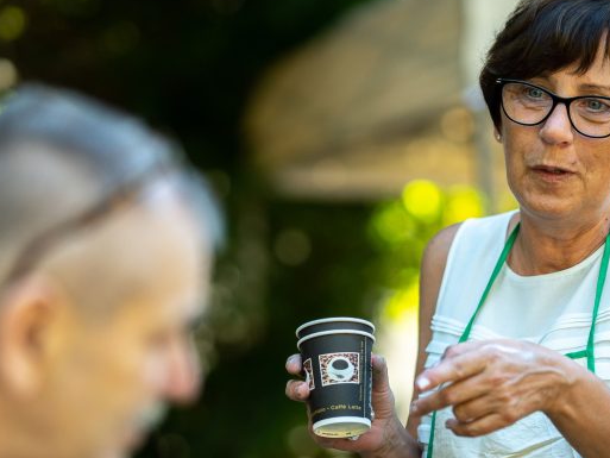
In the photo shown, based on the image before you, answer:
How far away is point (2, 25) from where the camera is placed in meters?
7.85

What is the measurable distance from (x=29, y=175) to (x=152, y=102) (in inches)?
245

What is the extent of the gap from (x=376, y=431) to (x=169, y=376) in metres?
1.18

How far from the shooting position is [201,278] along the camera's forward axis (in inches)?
54.5

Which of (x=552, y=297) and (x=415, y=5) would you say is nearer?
(x=552, y=297)

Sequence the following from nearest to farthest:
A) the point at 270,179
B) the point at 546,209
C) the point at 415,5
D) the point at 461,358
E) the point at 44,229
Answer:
the point at 44,229 < the point at 461,358 < the point at 546,209 < the point at 415,5 < the point at 270,179

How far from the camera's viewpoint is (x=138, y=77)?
7.47 metres

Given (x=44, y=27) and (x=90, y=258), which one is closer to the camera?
(x=90, y=258)

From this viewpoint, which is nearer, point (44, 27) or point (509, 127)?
point (509, 127)

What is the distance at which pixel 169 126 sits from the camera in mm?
7504

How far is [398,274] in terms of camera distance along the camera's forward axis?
8.39m

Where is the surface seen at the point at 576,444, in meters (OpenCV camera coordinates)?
(0.42, 0.33, 2.11)

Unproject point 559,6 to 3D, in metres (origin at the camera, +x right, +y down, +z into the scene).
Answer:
(0.47, -0.41, 2.53)

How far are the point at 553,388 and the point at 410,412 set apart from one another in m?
0.33

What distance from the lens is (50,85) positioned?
24.7ft

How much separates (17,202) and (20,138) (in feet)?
0.27

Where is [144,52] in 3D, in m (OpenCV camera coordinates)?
(-0.88, -0.96, 7.47)

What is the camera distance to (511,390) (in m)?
1.98

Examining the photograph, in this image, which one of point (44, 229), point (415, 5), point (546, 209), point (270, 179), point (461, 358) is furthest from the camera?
point (270, 179)

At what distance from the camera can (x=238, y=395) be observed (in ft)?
24.4

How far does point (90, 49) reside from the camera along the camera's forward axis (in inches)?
303

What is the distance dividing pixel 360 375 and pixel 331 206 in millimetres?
5740

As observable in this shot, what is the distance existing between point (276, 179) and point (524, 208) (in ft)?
15.1
